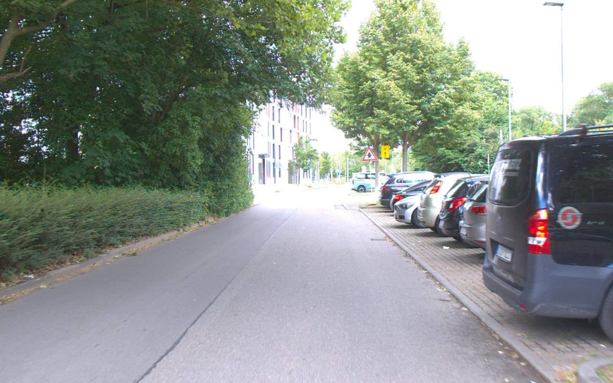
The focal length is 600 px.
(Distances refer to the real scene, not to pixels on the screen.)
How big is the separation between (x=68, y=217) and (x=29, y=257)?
3.77ft

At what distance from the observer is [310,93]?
1916cm

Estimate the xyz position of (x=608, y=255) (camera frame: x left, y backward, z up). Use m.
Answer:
(-2.57, -5.04, -0.52)

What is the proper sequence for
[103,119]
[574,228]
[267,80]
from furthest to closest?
1. [267,80]
2. [103,119]
3. [574,228]

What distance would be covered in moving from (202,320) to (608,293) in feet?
13.4

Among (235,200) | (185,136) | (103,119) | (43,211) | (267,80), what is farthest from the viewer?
(235,200)

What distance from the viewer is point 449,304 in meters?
7.34

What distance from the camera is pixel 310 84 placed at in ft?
61.1

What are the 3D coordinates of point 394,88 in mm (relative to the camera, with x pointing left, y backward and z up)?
(-4146, -28102, 4659)

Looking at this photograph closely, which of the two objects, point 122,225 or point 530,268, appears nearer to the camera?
point 530,268

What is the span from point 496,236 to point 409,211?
37.4 ft

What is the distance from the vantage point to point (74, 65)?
13854mm

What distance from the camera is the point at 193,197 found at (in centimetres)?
1778

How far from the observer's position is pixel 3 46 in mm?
12997

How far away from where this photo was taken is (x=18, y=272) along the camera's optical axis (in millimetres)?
8292

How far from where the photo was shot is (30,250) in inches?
336

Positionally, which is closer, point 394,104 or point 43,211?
point 43,211

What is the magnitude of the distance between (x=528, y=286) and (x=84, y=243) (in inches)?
300

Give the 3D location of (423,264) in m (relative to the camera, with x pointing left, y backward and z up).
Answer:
(-2.08, -10.65, -1.23)

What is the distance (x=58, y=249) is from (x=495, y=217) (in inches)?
262

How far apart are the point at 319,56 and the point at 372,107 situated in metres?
13.6

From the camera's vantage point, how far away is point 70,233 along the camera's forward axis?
9.30m

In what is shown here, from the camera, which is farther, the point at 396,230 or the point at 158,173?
the point at 158,173
